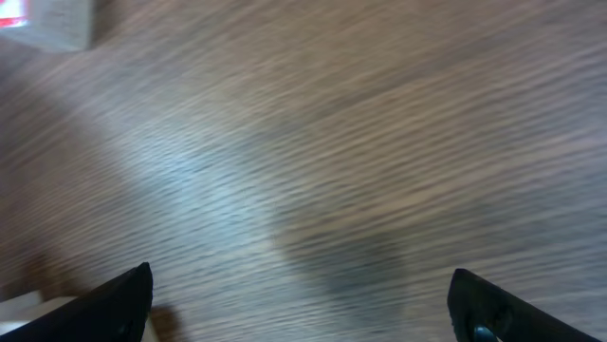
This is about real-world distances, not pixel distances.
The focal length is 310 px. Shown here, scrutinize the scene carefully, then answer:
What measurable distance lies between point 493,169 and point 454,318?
0.06 metres

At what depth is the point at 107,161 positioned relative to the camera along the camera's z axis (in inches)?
6.42

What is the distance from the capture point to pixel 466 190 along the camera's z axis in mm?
115

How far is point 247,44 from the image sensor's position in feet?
0.46

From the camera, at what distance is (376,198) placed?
4.89 inches

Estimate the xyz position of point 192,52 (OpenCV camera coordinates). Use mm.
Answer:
(-52, -57, 148)

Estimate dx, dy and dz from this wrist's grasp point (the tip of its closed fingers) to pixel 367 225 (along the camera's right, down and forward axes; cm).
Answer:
(2.8, -1.2, 3.0)

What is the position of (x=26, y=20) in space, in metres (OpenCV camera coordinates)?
(-0.125, -0.068, 0.139)

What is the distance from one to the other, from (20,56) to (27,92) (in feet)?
0.07

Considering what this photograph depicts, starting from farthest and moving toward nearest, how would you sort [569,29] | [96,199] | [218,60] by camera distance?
[96,199] → [218,60] → [569,29]

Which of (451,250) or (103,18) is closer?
(451,250)

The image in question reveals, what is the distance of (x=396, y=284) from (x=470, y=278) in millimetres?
42

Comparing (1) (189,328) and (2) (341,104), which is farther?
(1) (189,328)

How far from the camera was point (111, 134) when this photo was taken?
16.2 cm

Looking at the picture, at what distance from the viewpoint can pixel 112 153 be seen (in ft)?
0.53

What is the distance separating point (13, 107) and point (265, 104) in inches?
6.42

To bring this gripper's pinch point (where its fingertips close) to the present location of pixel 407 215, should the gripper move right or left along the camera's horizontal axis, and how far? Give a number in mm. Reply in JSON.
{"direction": "right", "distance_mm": 42}

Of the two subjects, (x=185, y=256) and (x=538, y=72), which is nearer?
(x=538, y=72)

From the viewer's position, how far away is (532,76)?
108 millimetres

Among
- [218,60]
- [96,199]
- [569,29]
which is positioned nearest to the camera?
[569,29]

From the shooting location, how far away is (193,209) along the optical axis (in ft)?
0.49

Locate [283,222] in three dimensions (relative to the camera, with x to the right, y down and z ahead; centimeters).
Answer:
(-0.8, 2.3, 13.5)

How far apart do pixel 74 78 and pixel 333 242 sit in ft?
0.55

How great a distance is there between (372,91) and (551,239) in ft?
0.27

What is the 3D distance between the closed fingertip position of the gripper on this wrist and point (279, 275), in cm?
4.4

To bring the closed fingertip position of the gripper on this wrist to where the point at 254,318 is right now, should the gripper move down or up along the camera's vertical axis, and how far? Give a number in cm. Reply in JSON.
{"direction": "down", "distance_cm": 3.3}

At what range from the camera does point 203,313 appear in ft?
0.48
